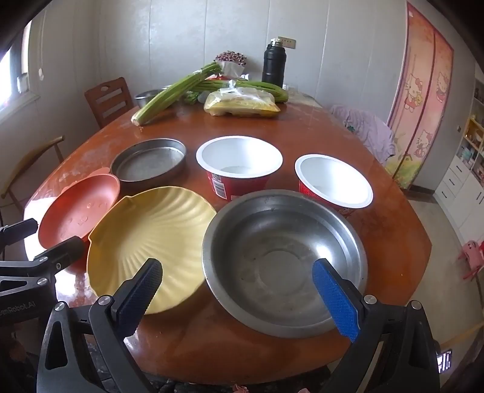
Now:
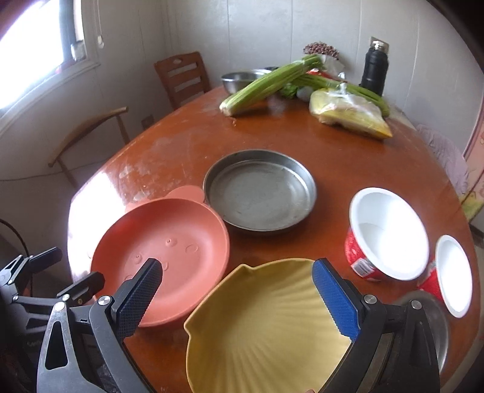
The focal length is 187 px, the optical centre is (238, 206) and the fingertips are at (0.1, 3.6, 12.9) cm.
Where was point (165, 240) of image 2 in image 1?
[87, 205]
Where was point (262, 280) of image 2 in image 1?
[141, 207]
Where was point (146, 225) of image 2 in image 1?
[74, 200]
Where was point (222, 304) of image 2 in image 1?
[115, 227]
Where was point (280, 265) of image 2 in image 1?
[151, 193]
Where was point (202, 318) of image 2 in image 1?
[100, 236]
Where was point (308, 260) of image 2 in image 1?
[170, 186]
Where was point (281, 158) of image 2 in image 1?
[167, 142]
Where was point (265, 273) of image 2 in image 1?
[142, 201]
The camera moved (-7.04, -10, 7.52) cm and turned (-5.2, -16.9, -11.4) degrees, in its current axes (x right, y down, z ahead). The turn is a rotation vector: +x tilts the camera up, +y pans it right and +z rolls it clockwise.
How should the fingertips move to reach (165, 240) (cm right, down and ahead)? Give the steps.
Same point in image 1: (87, 205)
Lens distortion: too large to triangulate
Depth ≈ 19.4 cm
Right of the camera ≈ -8.1 cm
Down from the camera ≈ 3.7 cm
Offset = (right, down, depth) - fingertips = (-8.1, 3.7, 19.4) - (0.1, 3.6, 12.9) = (-8.2, 0.1, 6.5) cm
Between the fingers? no
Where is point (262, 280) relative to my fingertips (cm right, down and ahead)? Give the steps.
Same point in image 1: (141, 207)
Lens distortion: large, but it mostly cancels out here
Without the rotation = (141, 207) rotated by (5.2, 16.9, 11.4) degrees = (206, 178)
Parallax in y = 178 - 280 = -102 px
Pixels from centre = 178 - 206 = -28 px
Depth = (focal length × move down - pixels from centre × move ahead) / parallax = (187 × (-10) - (-28) × 7.52) / (-102) = (-1870 - (-210.56)) / (-102) = -1659.44 / (-102) = 16.3 cm
Right of the camera ≈ 2.2 cm
Down from the camera ≈ 6.8 cm
Offset = (right, down, depth) - fingertips = (2.2, 6.8, 16.3) - (0.1, 3.6, 12.9) = (2.1, 3.2, 3.4) cm
Between the fingers? no
